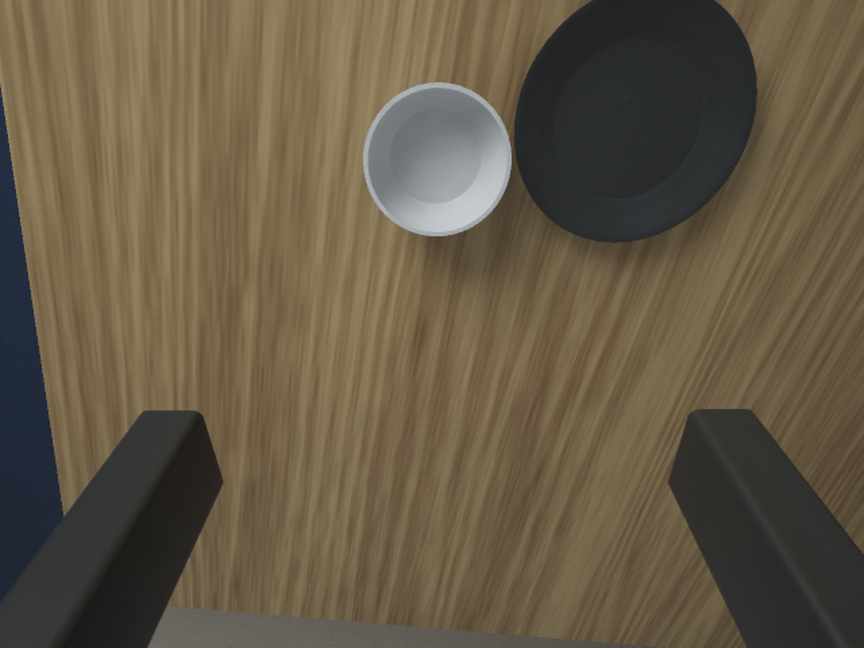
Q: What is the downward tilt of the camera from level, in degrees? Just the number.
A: 64
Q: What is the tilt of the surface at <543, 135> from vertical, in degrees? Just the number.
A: 67
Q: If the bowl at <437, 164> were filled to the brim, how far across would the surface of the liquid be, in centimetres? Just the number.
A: 9
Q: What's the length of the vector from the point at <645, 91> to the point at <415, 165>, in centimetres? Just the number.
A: 16
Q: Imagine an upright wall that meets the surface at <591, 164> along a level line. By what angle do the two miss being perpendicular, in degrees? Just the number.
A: 0
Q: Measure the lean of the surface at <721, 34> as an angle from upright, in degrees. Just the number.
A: 64
